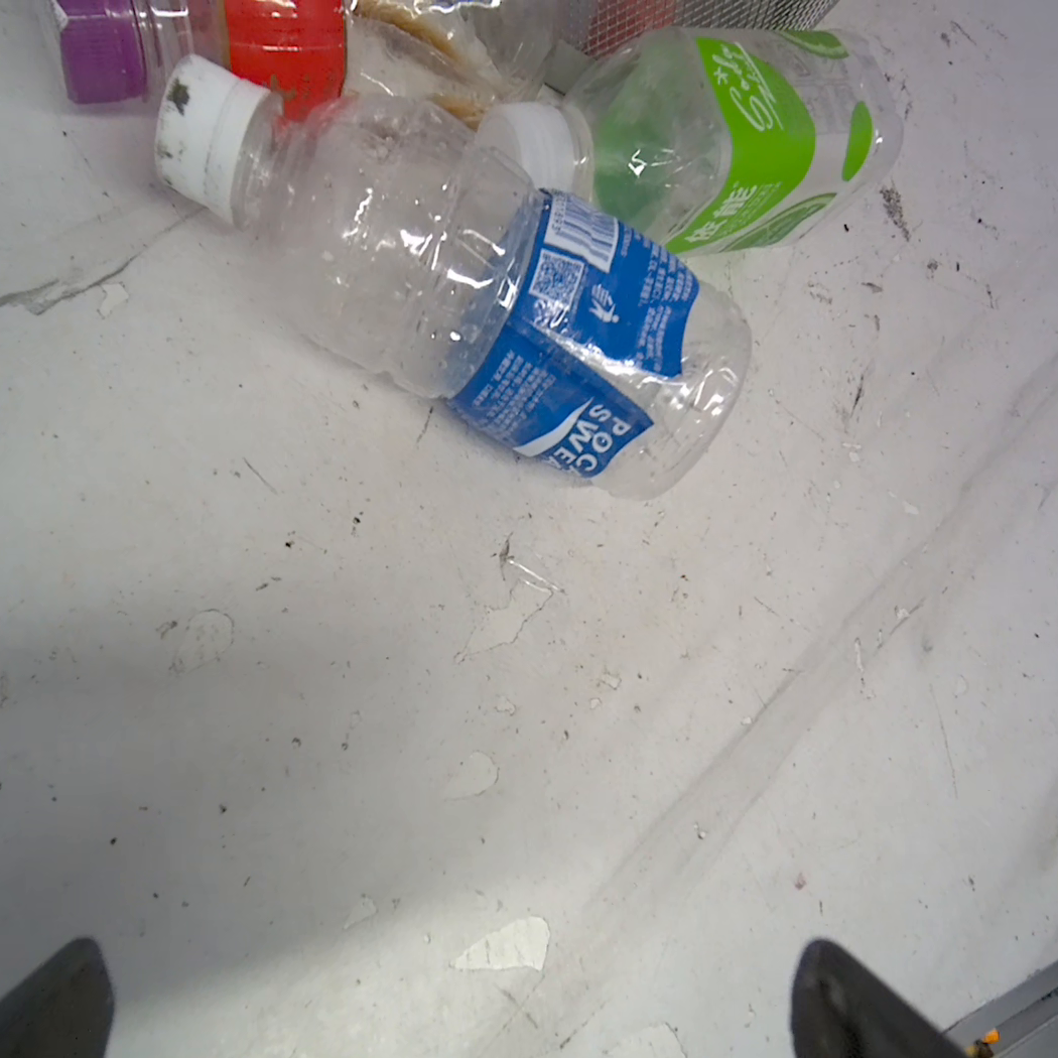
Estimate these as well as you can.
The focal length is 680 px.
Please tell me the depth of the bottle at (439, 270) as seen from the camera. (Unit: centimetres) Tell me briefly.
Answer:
The camera is separated from the bottle at (439, 270) by 16.8 centimetres.
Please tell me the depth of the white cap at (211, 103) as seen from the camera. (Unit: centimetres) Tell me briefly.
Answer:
The camera is separated from the white cap at (211, 103) by 16.6 centimetres.
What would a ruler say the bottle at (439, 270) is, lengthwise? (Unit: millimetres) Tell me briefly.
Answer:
The actual length of the bottle at (439, 270) is close to 160 millimetres.
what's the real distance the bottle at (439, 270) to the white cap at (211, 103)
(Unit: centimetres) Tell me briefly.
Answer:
As the crow flies, the bottle at (439, 270) to the white cap at (211, 103) is 6.7 centimetres.
